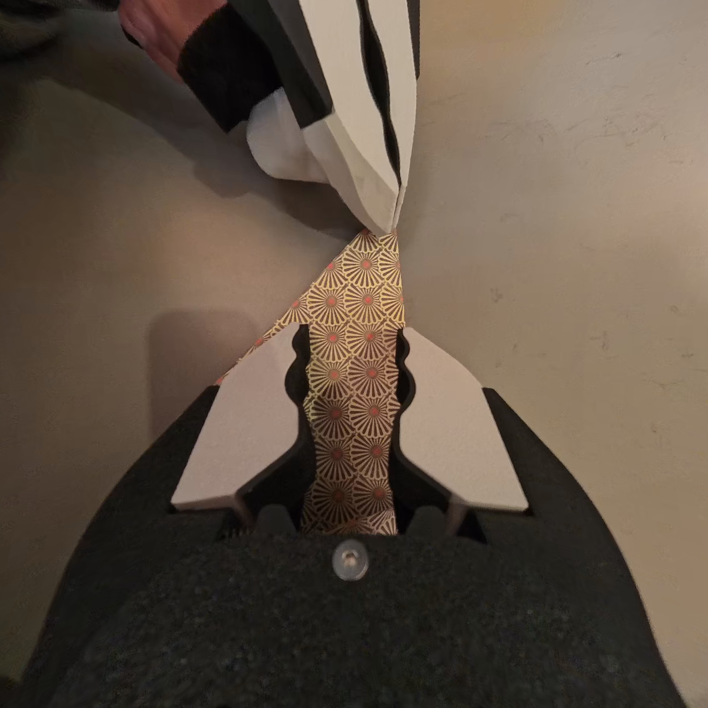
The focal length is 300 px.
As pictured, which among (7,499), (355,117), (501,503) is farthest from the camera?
(7,499)

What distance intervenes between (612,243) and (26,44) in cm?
34.0

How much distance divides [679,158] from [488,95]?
0.114 metres

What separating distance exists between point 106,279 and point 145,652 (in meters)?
0.162

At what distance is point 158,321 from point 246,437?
0.104 m

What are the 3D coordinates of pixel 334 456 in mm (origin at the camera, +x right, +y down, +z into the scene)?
(-9, 47, 136)

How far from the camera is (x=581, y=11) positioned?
185 millimetres

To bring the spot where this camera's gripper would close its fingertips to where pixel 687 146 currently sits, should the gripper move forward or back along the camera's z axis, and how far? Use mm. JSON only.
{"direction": "forward", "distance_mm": 28}

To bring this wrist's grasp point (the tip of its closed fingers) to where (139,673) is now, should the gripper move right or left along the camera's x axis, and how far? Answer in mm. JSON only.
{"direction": "left", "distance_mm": 27}

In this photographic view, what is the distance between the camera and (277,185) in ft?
0.521

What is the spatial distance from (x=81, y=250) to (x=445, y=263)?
0.184 meters

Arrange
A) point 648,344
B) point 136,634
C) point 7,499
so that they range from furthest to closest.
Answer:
point 648,344 → point 7,499 → point 136,634

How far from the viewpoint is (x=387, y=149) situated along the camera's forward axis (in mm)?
122

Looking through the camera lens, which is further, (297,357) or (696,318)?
(696,318)

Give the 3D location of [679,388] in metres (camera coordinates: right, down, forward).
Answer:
(0.160, 0.017, 0.146)

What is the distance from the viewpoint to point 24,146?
15.7 centimetres

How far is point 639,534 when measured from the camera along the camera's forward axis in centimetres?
13.4

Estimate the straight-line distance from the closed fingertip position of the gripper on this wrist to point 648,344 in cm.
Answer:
14.9

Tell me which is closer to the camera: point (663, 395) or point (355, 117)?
point (355, 117)

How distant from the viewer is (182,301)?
0.480ft

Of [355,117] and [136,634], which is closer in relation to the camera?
[136,634]

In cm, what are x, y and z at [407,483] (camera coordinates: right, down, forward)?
(1.3, 3.1, 7.1)

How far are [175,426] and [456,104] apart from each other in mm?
216

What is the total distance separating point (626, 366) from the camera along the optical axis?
14.7 cm

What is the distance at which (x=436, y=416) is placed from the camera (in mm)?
82

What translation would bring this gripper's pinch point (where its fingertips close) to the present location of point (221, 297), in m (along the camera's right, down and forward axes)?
(-0.065, -0.017, 0.005)

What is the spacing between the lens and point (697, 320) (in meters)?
0.152
